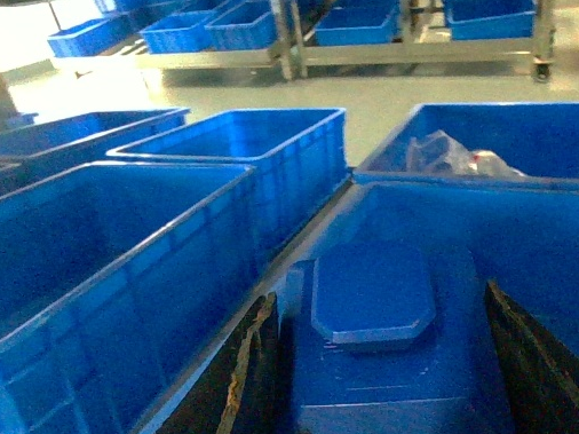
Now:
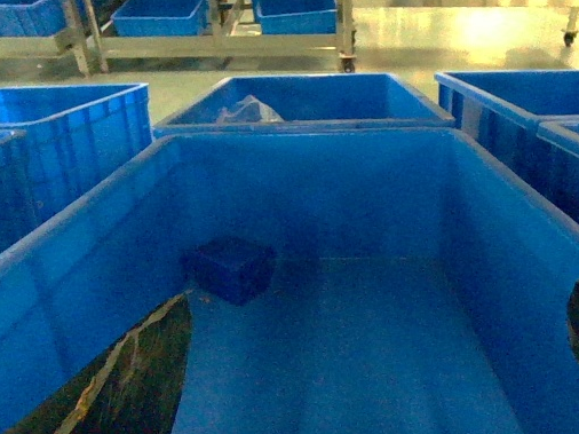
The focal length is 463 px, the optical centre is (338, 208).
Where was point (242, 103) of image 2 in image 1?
[431, 136]
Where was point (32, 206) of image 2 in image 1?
[255, 225]
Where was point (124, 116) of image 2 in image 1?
[324, 141]
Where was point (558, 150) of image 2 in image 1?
out of view
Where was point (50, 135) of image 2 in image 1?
[271, 166]
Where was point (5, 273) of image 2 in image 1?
hidden
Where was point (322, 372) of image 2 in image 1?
out of view
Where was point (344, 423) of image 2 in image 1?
out of view
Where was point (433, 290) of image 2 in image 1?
out of view
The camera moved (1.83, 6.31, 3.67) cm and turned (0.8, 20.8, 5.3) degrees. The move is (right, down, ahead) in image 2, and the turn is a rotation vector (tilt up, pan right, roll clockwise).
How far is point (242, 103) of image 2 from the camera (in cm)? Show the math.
Match in image 1: (431, 136)
Lens distortion: small
Without the rotation = (431, 136) rotated by (-0.8, -20.8, -5.3) degrees = (254, 143)
Shift in y = 143 − 103 = 40 px
Pixels from centre = 143 − 208 = -65 px
Depth = (focal length × move down − pixels from centre × move ahead) / shift = (463 × 6.31 − (-65) × 3.67) / 40 = (2921.53 − (-238.55)) / 40 = 3160.08 / 40 = 79.0 cm
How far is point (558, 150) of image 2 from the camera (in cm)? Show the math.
Match in image 1: out of view, so can't triangulate
Depth ≈ 47.2 cm
